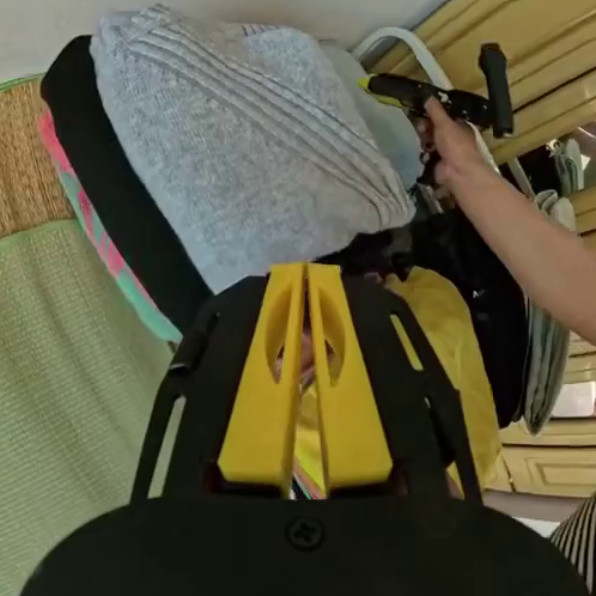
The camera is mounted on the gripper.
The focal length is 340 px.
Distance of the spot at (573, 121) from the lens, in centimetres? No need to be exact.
50 cm.
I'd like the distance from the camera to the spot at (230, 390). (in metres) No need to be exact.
Depth: 0.08 m.
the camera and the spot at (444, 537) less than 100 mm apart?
yep
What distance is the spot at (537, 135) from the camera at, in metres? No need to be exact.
0.57 m, roughly.
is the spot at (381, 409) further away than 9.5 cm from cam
nope
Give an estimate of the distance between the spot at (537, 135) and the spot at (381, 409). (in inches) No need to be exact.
Just about 31 in.
